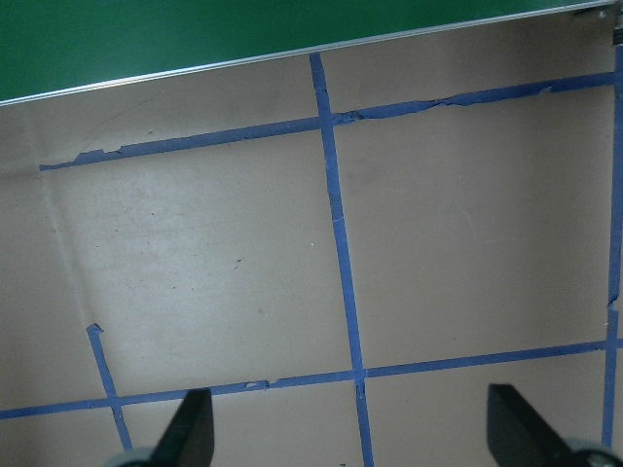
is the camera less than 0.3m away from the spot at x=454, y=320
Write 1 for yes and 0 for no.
0
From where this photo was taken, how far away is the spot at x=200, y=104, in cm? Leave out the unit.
37.5
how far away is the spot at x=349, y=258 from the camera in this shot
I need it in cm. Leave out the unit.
41.0
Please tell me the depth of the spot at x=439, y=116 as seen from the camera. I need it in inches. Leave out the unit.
14.7
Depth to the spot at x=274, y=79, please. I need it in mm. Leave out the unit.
369
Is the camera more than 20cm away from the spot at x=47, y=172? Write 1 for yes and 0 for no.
1
